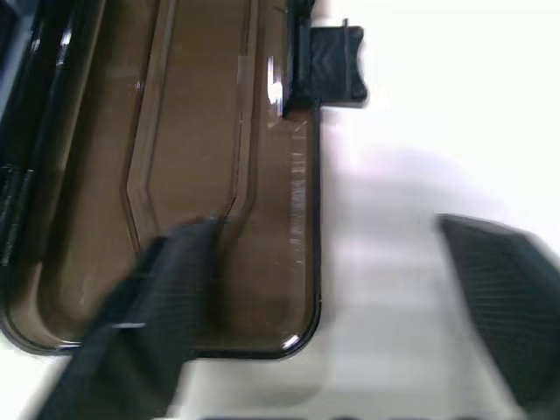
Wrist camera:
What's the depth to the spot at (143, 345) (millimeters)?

59 millimeters or so.

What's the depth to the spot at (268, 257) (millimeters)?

105 millimeters or so.

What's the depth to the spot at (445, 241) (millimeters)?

95 millimeters or so.

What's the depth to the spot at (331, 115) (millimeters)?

129 millimeters or so.

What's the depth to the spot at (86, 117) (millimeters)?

113 millimeters or so.

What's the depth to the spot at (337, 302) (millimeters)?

106 millimeters or so.

